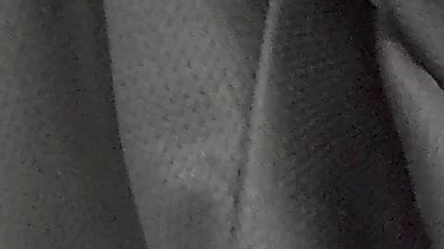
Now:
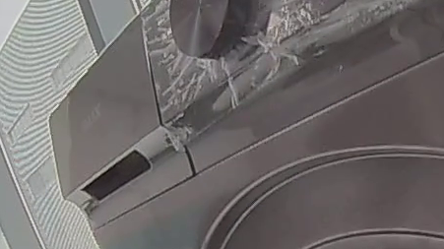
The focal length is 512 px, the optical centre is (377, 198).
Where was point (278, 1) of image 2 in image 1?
out of view
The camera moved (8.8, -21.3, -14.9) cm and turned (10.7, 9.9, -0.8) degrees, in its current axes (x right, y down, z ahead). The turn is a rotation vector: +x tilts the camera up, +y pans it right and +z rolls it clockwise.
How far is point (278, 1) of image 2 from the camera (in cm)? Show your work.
Match in image 1: out of view, so can't triangulate
Depth by eye ≈ 24.6 cm
